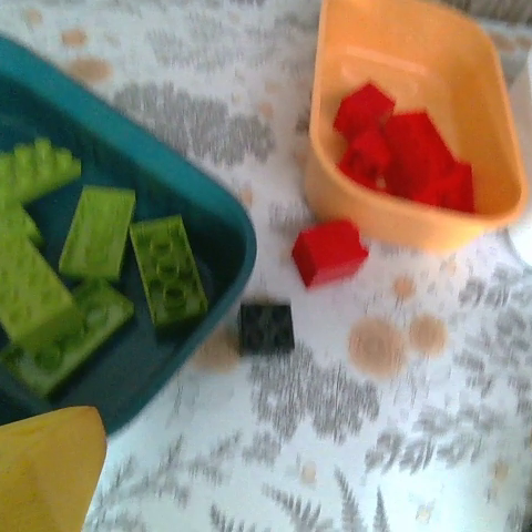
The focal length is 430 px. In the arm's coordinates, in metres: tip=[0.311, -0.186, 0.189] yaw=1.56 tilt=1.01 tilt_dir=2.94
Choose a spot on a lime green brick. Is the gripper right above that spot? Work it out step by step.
Lime green brick: pixel (95, 244)
Going straight down, the gripper lands at: (232, 481)
Gap right in the image ≈ -0.093 m
Gap up in the image ≈ 0.123 m
Image right, in the arm's axes = (cos(yaw), sin(yaw)) = (cos(1.56), sin(1.56)) = (0.011, 1.000)
Image up, in the arm's axes = (-sin(yaw), cos(yaw)) = (-1.000, 0.011)
Move = gap right · image right + gap up · image up = -0.093 · (0.011, 1.000) + 0.123 · (-1.000, 0.011) = (-0.124, -0.092) m
Target = tip + move = (0.311, -0.186) + (-0.124, -0.092) = (0.187, -0.278) m
Distance to move = √((-0.124)² + (-0.092)²) = 0.154 m
Lined up (within 0.02 m)? 0.154 ≥ 0.02, so no
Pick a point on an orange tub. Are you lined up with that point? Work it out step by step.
Orange tub: pixel (420, 50)
Going straight down, the gripper lands at: (232, 481)
Gap right in the image ≈ 0.150 m
Gap up in the image ≈ 0.380 m
Image right, in the arm's axes = (cos(yaw), sin(yaw)) = (cos(1.56), sin(1.56)) = (0.011, 1.000)
Image up, in the arm's axes = (-sin(yaw), cos(yaw)) = (-1.000, 0.011)
Move = gap right · image right + gap up · image up = 0.150 · (0.011, 1.000) + 0.380 · (-1.000, 0.011) = (-0.378, 0.154) m
Target = tip + move = (0.311, -0.186) + (-0.378, 0.154) = (-0.067, -0.032) m
Distance to move = √((-0.378)² + 0.154²) = 0.408 m
Lined up (within 0.02 m)? 0.408 ≥ 0.02, so no
